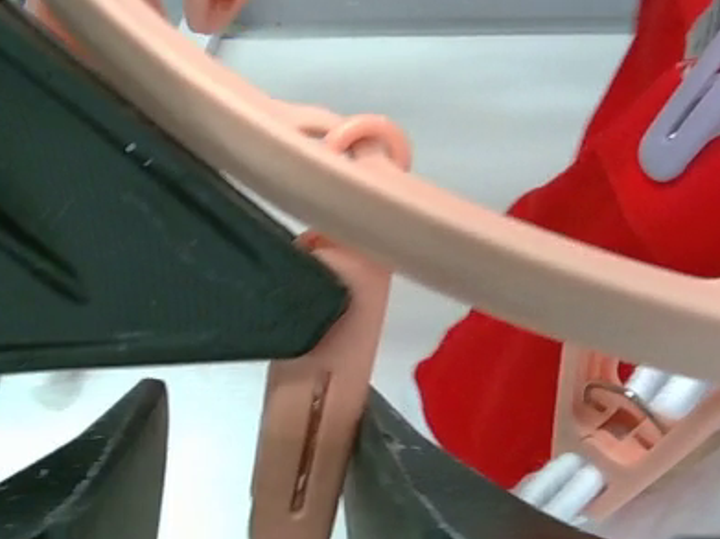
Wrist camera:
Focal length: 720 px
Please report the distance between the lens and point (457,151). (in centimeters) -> roughly 53.9 cm
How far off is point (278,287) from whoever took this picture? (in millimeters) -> roughly 97 mm
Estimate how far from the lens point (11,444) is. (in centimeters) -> roughly 42.2 cm
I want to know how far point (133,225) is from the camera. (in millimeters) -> roughly 94 mm
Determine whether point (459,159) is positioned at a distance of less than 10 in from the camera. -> no
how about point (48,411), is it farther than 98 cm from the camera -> no
